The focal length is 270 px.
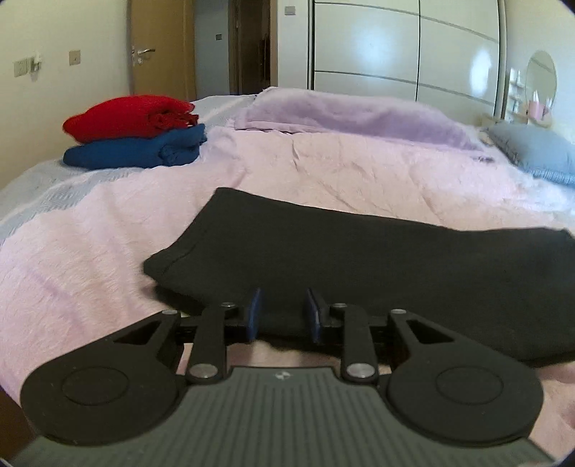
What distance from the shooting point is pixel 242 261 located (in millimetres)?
187

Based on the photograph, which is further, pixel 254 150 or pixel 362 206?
pixel 254 150

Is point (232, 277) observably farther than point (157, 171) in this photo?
No

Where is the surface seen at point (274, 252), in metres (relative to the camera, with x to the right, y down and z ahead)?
(-0.007, 0.015, 0.196)

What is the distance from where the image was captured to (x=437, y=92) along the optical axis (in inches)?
65.16

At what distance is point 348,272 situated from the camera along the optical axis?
0.18m

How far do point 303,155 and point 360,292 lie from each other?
37.8 cm

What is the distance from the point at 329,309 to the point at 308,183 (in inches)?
11.93

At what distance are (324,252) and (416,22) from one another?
2.24 meters

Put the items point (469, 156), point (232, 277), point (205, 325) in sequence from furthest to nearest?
point (469, 156) > point (232, 277) > point (205, 325)

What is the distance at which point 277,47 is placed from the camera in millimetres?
1612

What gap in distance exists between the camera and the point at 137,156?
38.3cm

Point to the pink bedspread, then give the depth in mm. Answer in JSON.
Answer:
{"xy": [89, 251], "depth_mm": 190}

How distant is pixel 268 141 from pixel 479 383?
0.56m

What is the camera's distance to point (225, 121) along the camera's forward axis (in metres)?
0.62

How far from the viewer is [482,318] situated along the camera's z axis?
0.478 feet

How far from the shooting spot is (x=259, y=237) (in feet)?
0.69

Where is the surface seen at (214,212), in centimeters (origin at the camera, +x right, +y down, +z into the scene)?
(-6.3, -1.7, 23.6)
